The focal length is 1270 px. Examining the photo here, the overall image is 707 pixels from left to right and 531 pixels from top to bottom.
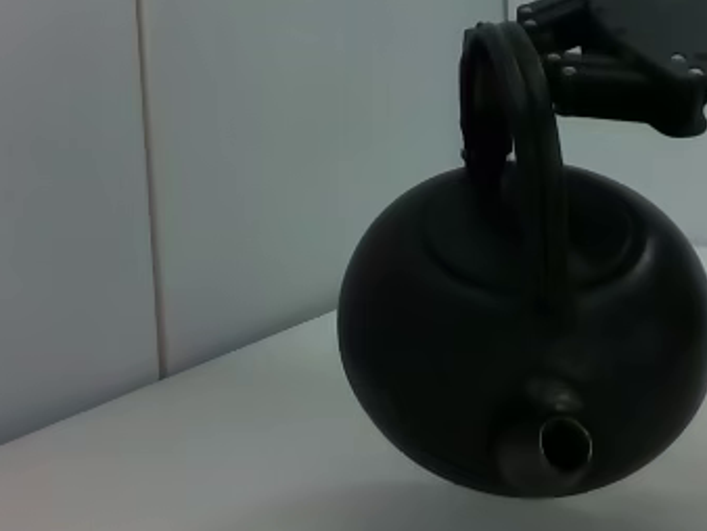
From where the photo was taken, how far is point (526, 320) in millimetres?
387

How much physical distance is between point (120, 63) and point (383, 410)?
294mm

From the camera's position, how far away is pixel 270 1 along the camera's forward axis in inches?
28.59

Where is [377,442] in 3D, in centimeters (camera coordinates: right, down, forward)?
(1.1, 8.0, 58.1)

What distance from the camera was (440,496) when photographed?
52.0 cm

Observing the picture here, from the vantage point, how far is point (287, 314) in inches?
30.71

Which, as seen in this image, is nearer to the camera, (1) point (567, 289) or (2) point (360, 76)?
(1) point (567, 289)

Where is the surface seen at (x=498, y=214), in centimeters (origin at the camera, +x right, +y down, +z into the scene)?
(4.7, -1.7, 41.1)

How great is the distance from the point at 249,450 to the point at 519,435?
224 millimetres

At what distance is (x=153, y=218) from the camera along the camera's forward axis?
66.7cm

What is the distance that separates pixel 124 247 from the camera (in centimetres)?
65.3

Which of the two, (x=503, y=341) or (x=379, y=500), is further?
(x=379, y=500)

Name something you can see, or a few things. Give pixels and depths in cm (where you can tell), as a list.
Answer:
- teapot [530,333]: 38.6 cm
- handle [513,111]

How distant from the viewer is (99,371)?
650 mm

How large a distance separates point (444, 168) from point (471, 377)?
1.776 feet

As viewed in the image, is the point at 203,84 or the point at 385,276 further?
the point at 203,84

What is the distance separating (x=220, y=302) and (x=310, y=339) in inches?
2.43

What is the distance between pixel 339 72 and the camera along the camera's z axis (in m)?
0.80
